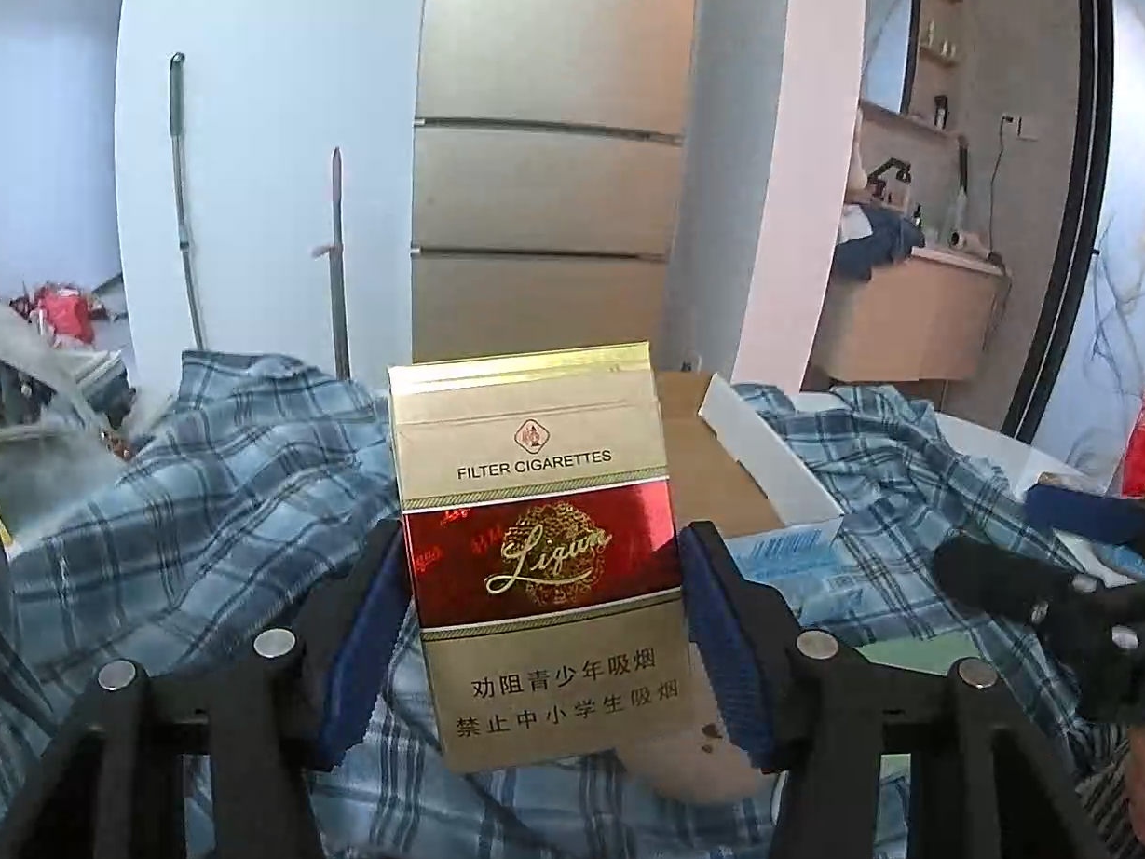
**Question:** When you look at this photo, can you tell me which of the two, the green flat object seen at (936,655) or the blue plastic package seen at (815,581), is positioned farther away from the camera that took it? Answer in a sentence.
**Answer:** In this photo, of the green flat object seen at (936,655) and the blue plastic package seen at (815,581), the more distant one is the blue plastic package.

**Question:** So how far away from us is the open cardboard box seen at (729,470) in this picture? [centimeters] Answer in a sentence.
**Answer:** Looking through the camera, the open cardboard box seen at (729,470) is about 39 cm away.

